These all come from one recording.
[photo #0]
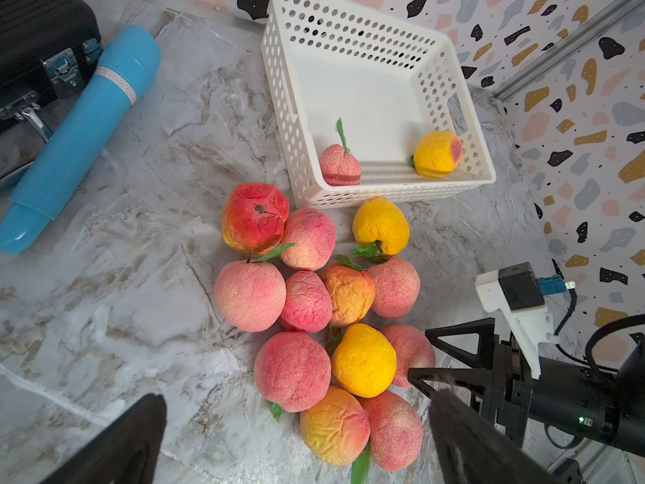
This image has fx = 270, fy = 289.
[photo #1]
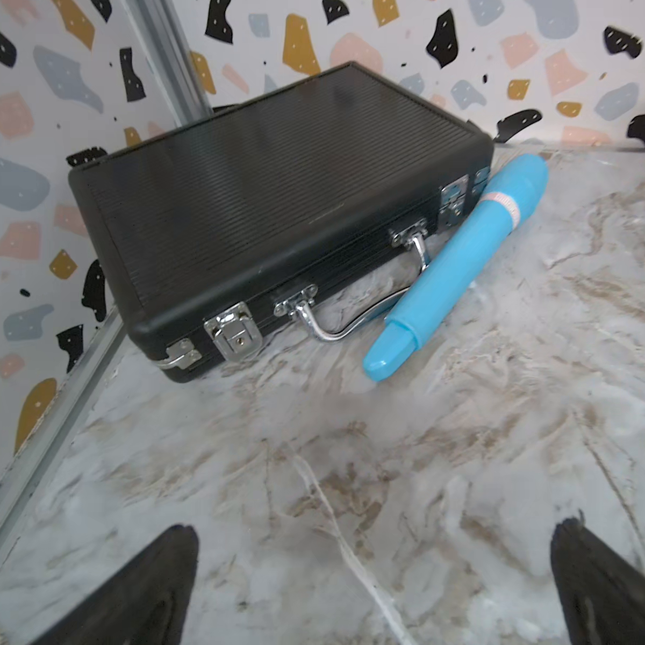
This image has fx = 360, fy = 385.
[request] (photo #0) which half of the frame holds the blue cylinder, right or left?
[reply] left
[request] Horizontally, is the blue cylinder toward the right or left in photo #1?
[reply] right
